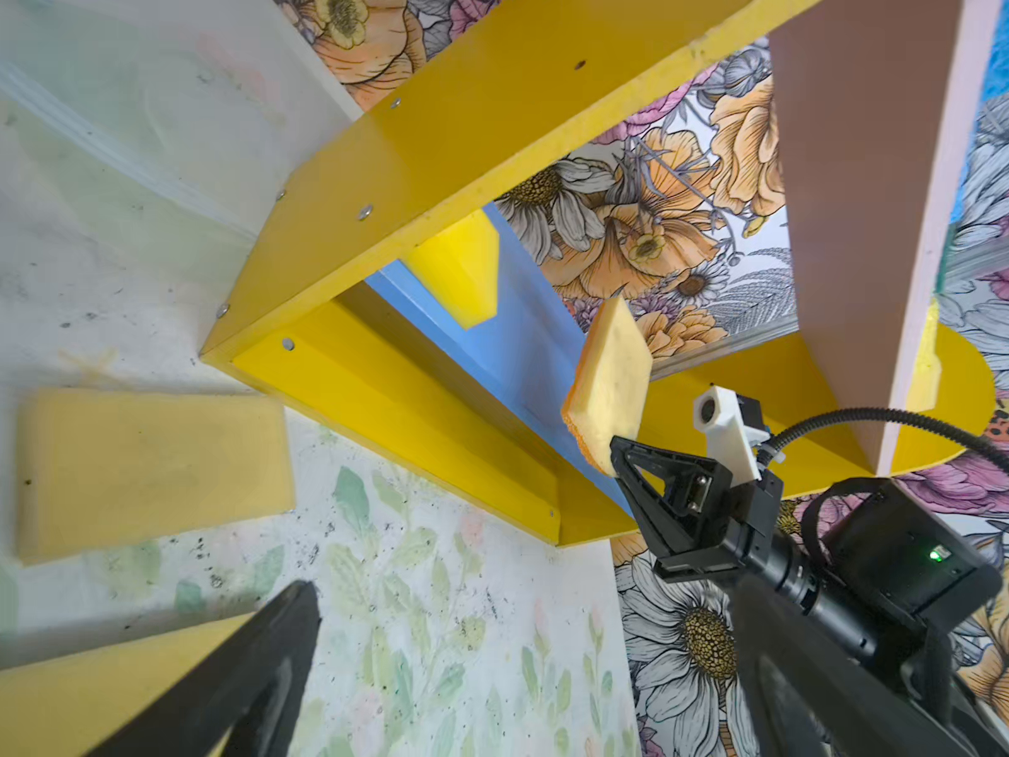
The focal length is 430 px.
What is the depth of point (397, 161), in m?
0.253
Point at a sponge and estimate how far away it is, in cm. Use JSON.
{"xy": [603, 408], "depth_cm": 29.0}
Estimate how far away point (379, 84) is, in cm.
54.3
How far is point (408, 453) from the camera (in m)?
0.390
